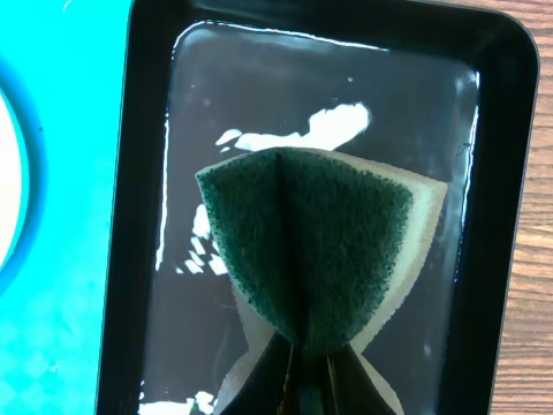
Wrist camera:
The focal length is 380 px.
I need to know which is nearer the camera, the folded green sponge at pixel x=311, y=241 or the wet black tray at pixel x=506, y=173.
folded green sponge
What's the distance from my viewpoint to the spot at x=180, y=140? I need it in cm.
20.9
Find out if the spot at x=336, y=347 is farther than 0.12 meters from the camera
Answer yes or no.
No.
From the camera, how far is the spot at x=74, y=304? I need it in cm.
21.7
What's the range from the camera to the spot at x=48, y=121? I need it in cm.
21.0
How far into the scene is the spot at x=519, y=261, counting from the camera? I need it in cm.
21.0
